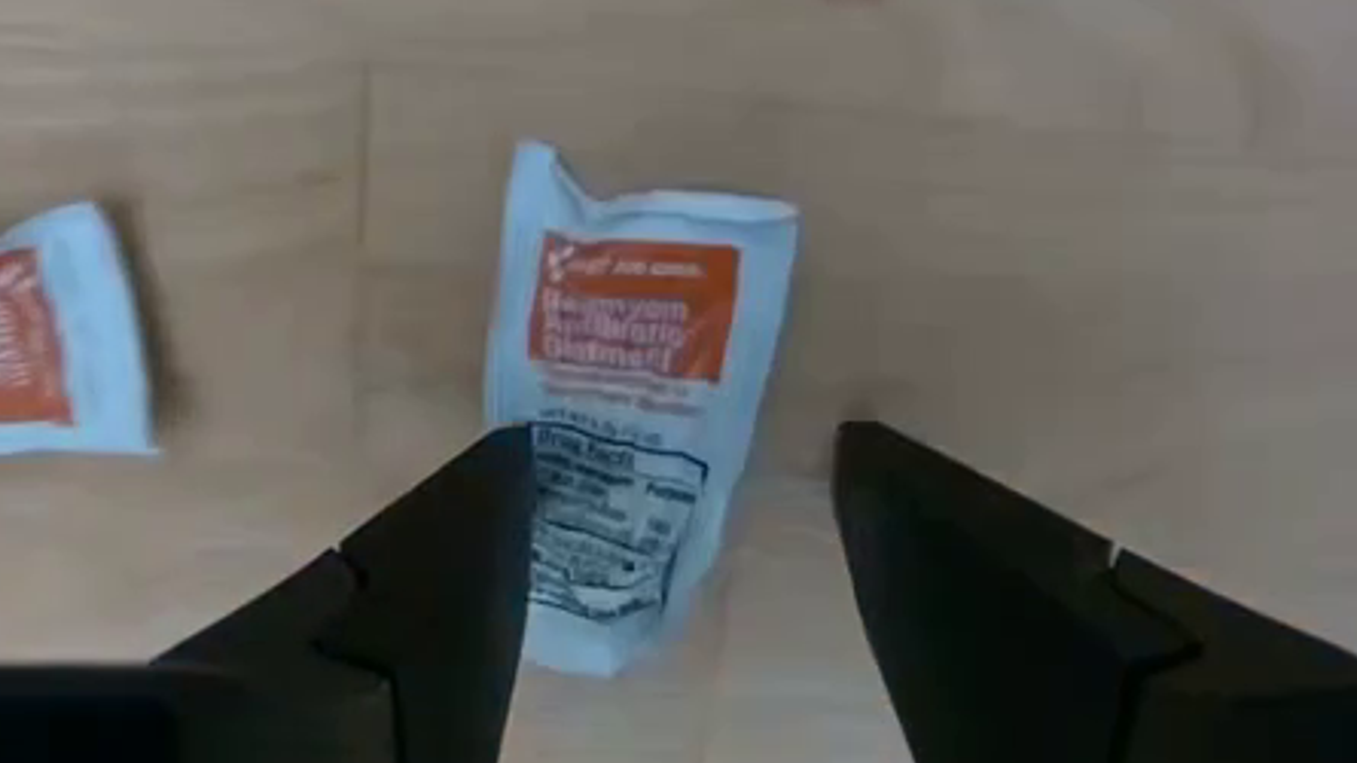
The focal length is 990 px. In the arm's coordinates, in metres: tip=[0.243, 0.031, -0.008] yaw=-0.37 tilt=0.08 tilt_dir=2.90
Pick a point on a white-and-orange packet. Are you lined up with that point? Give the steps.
White-and-orange packet: at (632, 437)
Going straight down, the gripper lands at: (683, 458)
Offset right in the picture: about -0.006 m
Offset up in the picture: about 0.003 m
Picture right, in the arm's axes = (cos(yaw), sin(yaw)) = (cos(-0.37), sin(-0.37)) = (0.932, -0.362)
Picture up, in the arm's axes = (-sin(yaw), cos(yaw)) = (0.362, 0.932)
Move = offset right * picture right + offset up * picture up = -0.006 * (0.932, -0.362) + 0.003 * (0.362, 0.932) = (-0.005, 0.005) m
Goal = tip + move = (0.243, 0.031) + (-0.005, 0.005) = (0.238, 0.036) m
Length of the move = sqrt((-0.005)^2 + 0.005^2) = 0.007 m
Lined up (within 0.02 m)? 0.007 < 0.02, so yes
